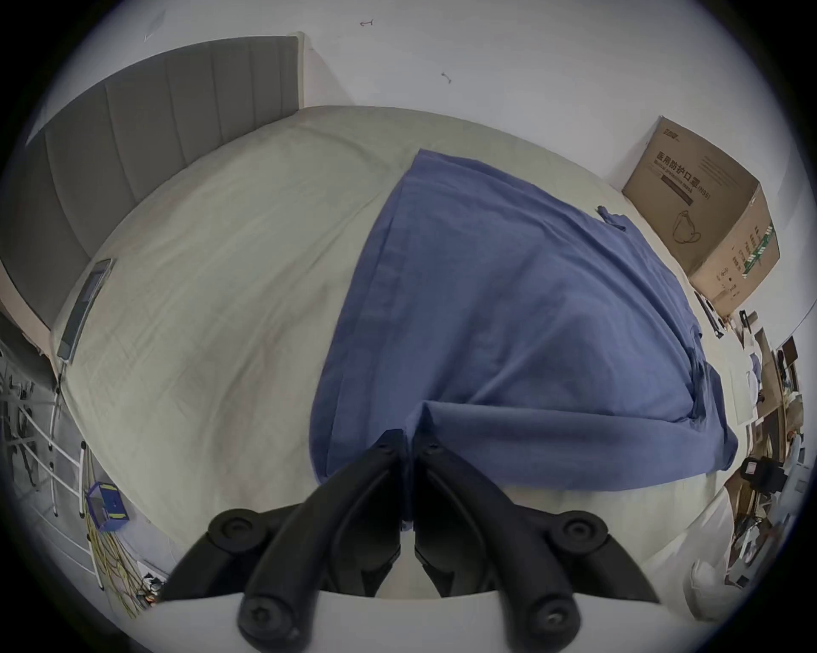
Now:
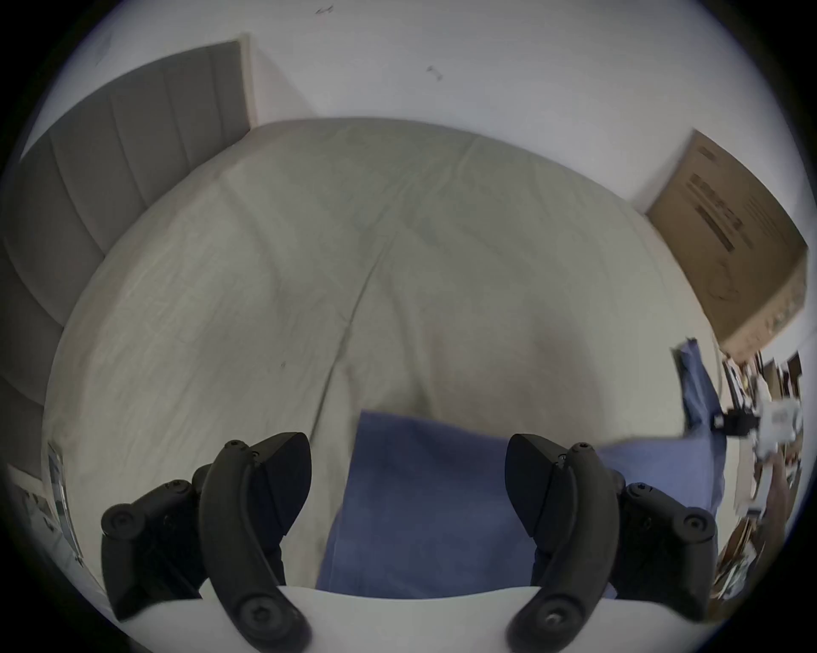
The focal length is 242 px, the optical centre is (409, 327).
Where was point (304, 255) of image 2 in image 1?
[375, 149]
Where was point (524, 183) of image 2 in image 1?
[503, 147]
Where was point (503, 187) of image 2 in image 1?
[487, 146]
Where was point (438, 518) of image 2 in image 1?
[452, 205]
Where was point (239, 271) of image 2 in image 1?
[337, 151]
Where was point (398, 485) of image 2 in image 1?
[430, 196]
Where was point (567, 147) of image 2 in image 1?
[545, 134]
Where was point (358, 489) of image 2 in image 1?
[411, 194]
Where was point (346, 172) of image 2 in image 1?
[388, 129]
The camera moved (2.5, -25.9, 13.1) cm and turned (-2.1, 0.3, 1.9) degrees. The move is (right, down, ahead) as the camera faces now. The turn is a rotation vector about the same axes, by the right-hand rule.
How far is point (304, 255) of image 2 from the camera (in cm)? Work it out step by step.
Same point in image 1: (375, 149)
Lens distortion: too large to triangulate
Depth ≈ 20.6 cm
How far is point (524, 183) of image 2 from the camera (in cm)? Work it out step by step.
Same point in image 1: (503, 147)
Lens distortion: too large to triangulate
Depth ≈ 37.2 cm
